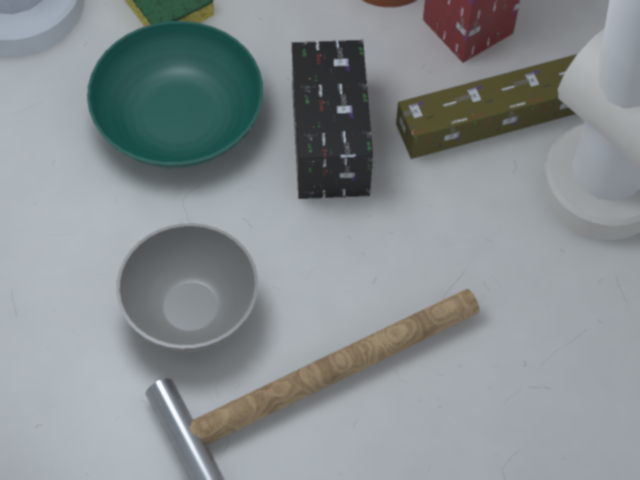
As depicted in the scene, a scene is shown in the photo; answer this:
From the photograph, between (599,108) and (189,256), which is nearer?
(599,108)

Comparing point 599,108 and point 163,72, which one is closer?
point 599,108

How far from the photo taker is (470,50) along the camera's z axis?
59.02 inches

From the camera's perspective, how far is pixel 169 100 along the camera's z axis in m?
1.479

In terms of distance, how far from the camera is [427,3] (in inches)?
59.37

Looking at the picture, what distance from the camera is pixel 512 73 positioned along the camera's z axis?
4.778ft

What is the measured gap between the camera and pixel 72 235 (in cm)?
140.6

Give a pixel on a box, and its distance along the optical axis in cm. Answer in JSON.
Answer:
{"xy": [483, 108], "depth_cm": 143.5}

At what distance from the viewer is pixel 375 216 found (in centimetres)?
142.0

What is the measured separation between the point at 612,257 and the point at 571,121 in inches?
6.14

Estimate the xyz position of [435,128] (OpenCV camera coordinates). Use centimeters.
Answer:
(11.0, -10.6, 142.3)

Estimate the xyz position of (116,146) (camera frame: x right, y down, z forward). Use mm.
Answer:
(-191, -88, 1405)

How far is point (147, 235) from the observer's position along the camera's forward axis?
1.353 meters

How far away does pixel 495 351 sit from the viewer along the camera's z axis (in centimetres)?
135.1

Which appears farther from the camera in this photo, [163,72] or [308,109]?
[163,72]

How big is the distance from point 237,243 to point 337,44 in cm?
22.6

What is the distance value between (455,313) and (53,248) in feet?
1.247

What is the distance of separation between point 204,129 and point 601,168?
0.387 metres
